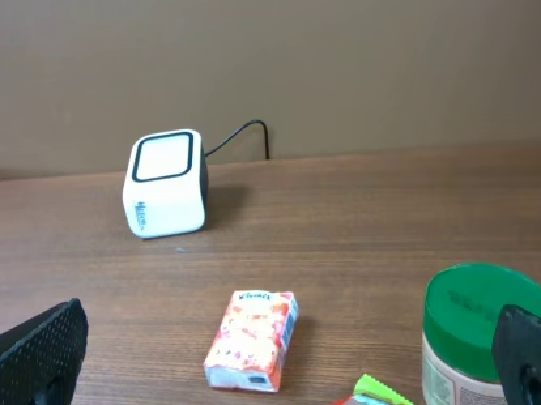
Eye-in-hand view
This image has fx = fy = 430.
In a selfie-style mirrored version of this photo, is the white barcode scanner on the right side?
Answer:
yes
In a left-right mirrored copy of this photo, which side shows the white barcode scanner, right or left?
Answer:
right
